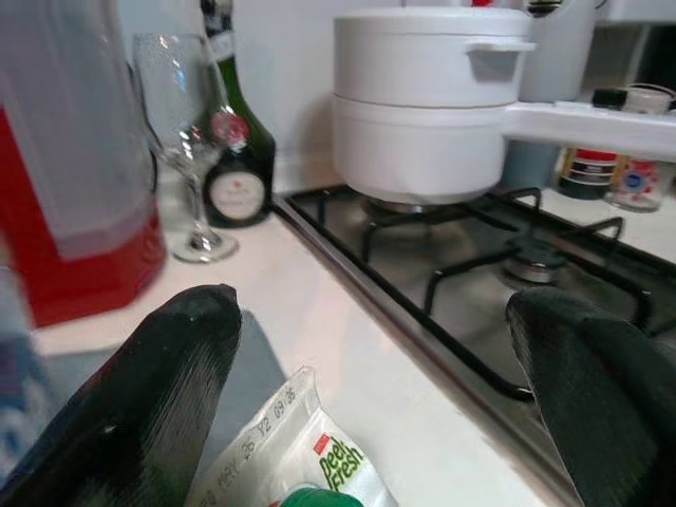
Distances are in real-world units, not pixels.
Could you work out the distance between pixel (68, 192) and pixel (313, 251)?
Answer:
223 mm.
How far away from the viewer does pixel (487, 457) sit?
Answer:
240 mm.
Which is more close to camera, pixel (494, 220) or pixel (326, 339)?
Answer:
Pixel (326, 339).
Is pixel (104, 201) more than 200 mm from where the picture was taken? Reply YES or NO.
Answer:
YES.
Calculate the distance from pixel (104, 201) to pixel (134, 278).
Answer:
71 mm.
